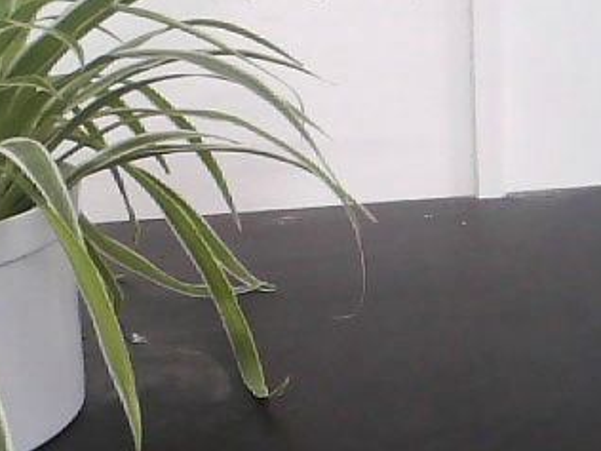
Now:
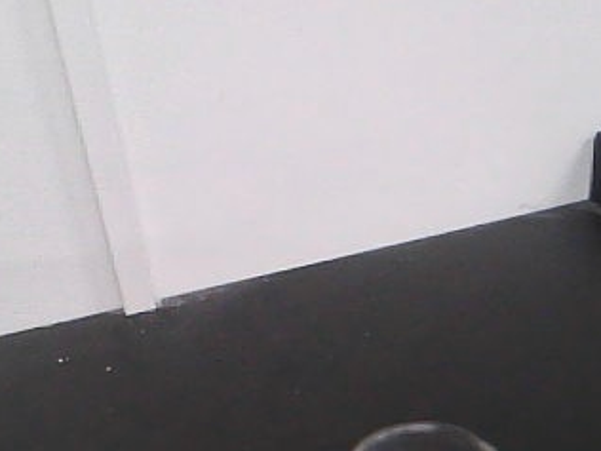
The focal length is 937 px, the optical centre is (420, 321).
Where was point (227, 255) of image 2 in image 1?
[568, 162]
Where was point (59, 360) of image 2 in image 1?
[424, 216]
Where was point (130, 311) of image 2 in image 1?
[482, 196]
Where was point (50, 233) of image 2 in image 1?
[432, 117]
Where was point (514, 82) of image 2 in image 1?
out of view
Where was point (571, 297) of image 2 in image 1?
out of view
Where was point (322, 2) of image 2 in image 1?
out of view
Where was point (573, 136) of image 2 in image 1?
out of view
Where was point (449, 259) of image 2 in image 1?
out of view
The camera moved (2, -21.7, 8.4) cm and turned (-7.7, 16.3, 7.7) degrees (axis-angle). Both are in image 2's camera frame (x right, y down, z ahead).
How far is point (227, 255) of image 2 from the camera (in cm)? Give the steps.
Match in image 1: (568, 162)
Lens distortion: small
Without the rotation = (568, 162) rotated by (7.7, -16.3, -7.7) degrees = (268, 27)
Shift in y = 27 − 255 = -228 px
Pixels from centre = 27 − 321 = -294 px
Depth = (focal length × move down − pixels from centre × move ahead) / shift = (937 × (-21.7) − (-294) × 8.4) / (-228) = (-20332.9 − (-2469.6)) / (-228) = -17863.3 / (-228) = 78.3 cm
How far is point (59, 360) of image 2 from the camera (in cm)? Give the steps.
Match in image 1: (424, 216)
Lens distortion: small
Without the rotation = (424, 216) rotated by (7.7, -16.3, -7.7) degrees = (123, 97)
Shift in y = 97 − 360 = -263 px
Pixels from centre = 97 − 321 = -224 px
Depth = (focal length × move down − pixels from centre × move ahead) / shift = (937 × (-21.7) − (-224) × 8.4) / (-263) = (-20332.9 − (-1881.6)) / (-263) = -18451.3 / (-263) = 70.2 cm
